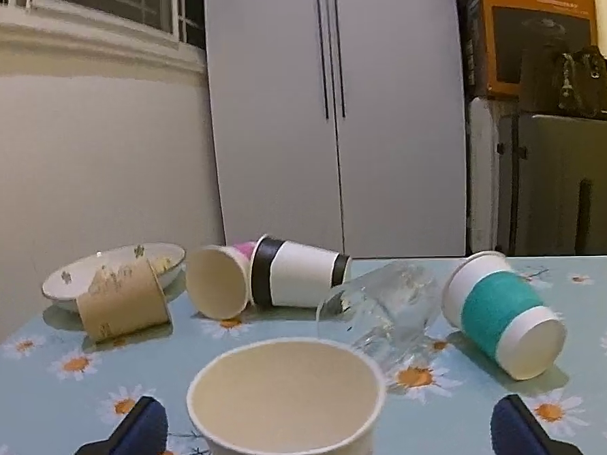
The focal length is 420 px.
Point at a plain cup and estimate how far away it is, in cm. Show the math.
Location: (215, 270)
Edge pixels: (217, 246), (217, 319)
Size in the image = 319 − 246 = 73 px
True size ≈ 7.5 cm
Distance = focal length × true size / size in the image = 420 × 7.5 / 73 = 43.2 cm
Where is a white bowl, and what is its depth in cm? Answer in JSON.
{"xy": [67, 283], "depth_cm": 51.2}
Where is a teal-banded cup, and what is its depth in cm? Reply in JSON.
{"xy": [488, 301], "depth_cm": 29.7}
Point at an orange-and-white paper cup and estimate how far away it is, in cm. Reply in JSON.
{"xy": [287, 412], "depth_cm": 17.4}
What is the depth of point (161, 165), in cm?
127.7
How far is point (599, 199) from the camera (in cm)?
102.5
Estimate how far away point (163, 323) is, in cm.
42.0
